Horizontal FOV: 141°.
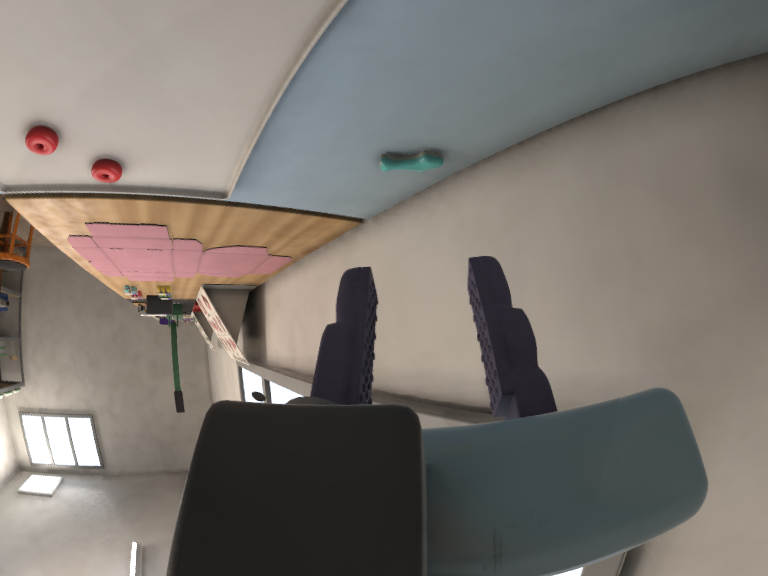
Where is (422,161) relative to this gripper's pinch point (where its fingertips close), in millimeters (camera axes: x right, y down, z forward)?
(40, -118, 161)

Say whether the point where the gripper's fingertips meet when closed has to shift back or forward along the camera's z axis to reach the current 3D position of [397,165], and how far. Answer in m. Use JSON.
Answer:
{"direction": "forward", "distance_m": 0.166}

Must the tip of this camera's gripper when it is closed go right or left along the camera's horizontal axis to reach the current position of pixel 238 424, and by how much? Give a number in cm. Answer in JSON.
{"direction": "left", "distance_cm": 1.7}

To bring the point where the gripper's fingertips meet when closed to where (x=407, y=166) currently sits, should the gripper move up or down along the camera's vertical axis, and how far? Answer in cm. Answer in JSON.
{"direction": "up", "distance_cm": 11.5}

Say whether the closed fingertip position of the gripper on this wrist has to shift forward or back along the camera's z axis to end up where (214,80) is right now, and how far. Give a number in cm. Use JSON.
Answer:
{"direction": "forward", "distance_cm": 2.9}

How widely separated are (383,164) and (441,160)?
57 millimetres

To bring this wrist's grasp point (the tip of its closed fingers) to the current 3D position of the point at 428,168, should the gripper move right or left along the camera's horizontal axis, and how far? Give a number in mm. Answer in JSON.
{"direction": "right", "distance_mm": 47}

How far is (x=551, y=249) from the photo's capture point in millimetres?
247

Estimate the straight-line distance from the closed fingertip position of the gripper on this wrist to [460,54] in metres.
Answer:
0.159

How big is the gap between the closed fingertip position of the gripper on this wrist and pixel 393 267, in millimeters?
310

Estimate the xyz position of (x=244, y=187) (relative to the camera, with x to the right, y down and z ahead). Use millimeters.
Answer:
(-157, -113, 314)

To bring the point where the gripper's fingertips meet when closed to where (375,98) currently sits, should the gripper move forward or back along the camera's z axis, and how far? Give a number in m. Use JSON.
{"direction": "forward", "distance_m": 0.081}

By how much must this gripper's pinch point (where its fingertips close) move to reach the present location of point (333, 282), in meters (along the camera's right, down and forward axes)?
(-0.090, -0.008, 0.449)

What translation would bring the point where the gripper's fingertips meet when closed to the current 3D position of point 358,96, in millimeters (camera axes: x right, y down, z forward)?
(-15, -136, 77)

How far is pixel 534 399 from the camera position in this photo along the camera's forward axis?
6.5 centimetres

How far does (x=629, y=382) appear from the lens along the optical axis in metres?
0.185

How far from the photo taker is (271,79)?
0.161 meters

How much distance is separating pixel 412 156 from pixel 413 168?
0.040 feet

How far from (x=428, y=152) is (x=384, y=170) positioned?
4.7cm

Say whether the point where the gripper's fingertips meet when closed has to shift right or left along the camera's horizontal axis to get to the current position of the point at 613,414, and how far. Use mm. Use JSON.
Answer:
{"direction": "right", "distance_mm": 48}
